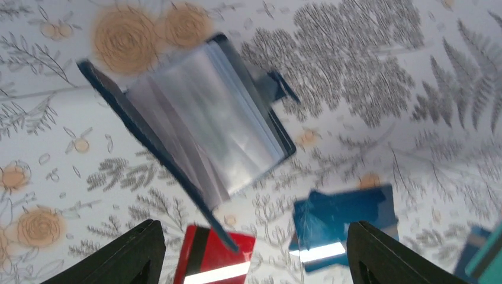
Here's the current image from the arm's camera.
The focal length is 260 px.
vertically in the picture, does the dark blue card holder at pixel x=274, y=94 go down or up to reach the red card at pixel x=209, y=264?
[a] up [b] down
b
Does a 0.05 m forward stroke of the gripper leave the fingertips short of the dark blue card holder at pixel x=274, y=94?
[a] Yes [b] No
a
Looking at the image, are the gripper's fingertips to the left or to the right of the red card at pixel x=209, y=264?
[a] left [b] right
b
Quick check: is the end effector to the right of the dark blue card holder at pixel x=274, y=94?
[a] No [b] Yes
a
